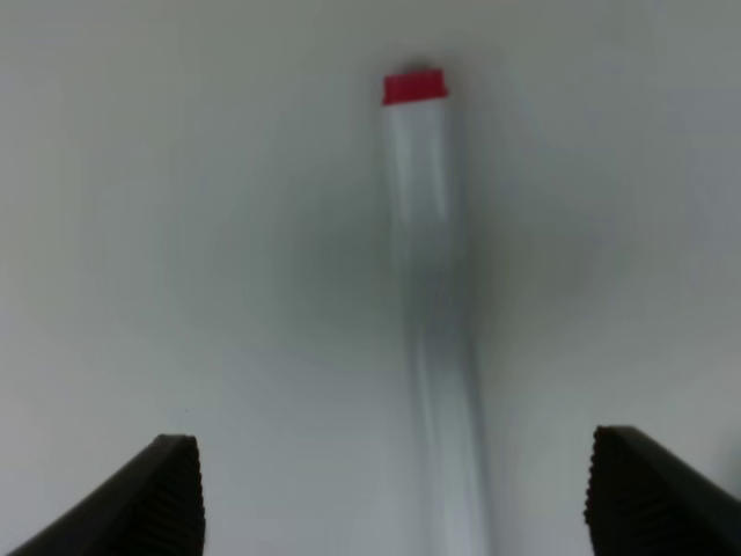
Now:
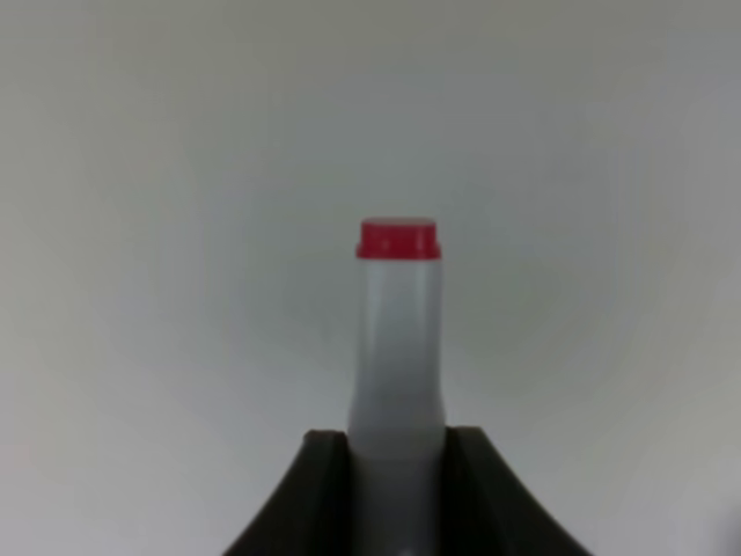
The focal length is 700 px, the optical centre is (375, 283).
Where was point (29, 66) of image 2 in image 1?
out of view
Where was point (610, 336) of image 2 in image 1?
[639, 229]
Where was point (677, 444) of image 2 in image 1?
[695, 351]
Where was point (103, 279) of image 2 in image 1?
[88, 121]
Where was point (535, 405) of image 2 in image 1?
[548, 299]
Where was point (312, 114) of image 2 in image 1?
out of view
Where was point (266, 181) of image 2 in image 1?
[276, 20]
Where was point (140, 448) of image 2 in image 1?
[122, 313]
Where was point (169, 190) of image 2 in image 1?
[165, 22]
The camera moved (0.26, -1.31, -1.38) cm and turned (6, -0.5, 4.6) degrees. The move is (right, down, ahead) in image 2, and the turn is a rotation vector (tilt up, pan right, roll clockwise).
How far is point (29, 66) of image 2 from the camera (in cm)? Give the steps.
Same point in image 1: out of view, so can't triangulate
Depth ≈ 16.1 cm
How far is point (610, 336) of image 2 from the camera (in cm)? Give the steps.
Same point in image 1: (639, 229)
Lens distortion: small
Corrected for the turn = (639, 229) rotated by (-6, 0.5, -4.6) degrees = (643, 281)
Parallax in y = 281 − 336 = -55 px
Pixels from centre = 281 − 283 = -2 px
Depth = (focal length × move down − pixels from centre × move ahead) ÷ parallax = (700 × (-1.31) − (-2) × (-1.38)) ÷ (-55) = (-917 − 2.76) ÷ (-55) = -919.76 ÷ (-55) = 16.7 cm
